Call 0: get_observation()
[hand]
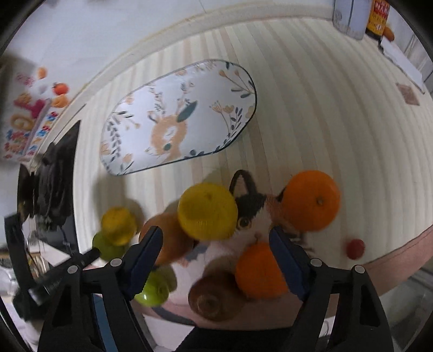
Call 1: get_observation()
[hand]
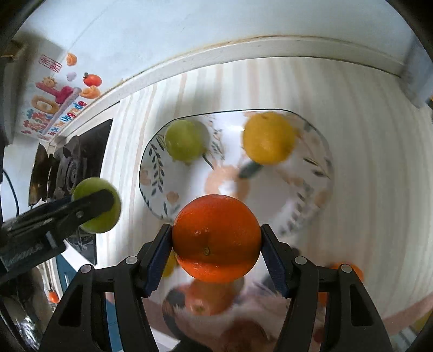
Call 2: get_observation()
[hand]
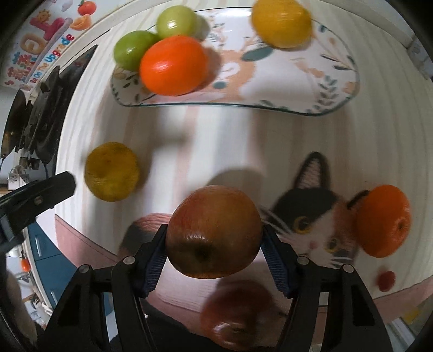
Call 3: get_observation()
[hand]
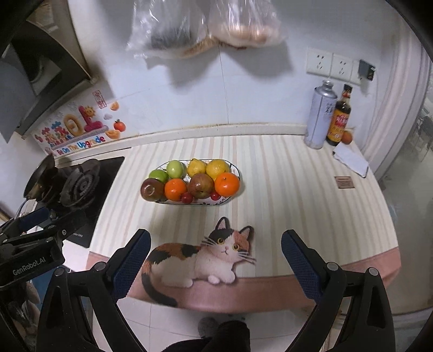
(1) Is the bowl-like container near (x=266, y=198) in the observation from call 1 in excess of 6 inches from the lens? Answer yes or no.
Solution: yes
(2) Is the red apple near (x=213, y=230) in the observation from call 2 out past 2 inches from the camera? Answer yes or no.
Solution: yes
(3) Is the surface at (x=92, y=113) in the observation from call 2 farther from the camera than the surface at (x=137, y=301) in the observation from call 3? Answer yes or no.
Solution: no
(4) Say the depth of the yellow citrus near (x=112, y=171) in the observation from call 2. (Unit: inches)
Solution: 4.9
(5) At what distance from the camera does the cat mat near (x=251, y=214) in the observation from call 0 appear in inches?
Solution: 7.6
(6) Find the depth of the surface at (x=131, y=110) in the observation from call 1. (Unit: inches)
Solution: 13.7
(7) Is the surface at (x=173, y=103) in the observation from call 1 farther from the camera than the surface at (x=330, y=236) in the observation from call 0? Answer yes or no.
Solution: yes
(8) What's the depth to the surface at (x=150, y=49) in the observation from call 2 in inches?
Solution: 4.0
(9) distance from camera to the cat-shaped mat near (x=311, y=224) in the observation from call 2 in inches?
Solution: 4.9
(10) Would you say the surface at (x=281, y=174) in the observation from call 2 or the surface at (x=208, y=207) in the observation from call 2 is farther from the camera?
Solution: surface at (x=281, y=174) in the observation from call 2
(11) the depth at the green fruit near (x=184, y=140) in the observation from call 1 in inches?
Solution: 8.2
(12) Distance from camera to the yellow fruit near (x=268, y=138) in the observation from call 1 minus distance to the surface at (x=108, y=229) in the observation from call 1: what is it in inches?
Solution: 1.3
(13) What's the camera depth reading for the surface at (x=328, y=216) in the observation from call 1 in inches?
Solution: 7.0
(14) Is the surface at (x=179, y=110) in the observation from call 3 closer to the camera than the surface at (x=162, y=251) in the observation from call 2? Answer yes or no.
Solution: no
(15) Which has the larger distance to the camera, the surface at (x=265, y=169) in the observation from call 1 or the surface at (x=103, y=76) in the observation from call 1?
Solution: surface at (x=103, y=76) in the observation from call 1
